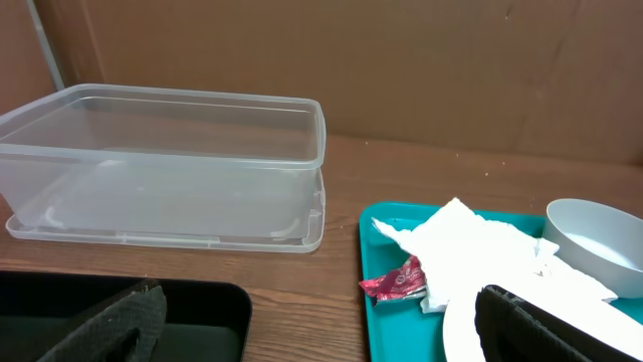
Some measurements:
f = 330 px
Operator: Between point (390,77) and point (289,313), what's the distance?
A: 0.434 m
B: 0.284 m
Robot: A: 0.434 m
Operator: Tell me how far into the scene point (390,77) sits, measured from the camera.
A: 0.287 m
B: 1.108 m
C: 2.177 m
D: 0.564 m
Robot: D: 0.564 m
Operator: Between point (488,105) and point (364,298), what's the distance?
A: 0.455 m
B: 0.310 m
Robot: A: 0.455 m
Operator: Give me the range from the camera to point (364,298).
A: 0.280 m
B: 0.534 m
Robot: A: 0.280 m
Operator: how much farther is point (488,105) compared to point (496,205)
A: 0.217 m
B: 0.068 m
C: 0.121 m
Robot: C: 0.121 m
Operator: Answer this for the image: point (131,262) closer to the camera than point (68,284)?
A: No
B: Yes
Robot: A: No
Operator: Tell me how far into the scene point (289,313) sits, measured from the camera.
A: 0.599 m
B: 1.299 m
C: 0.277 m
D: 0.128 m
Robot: C: 0.277 m
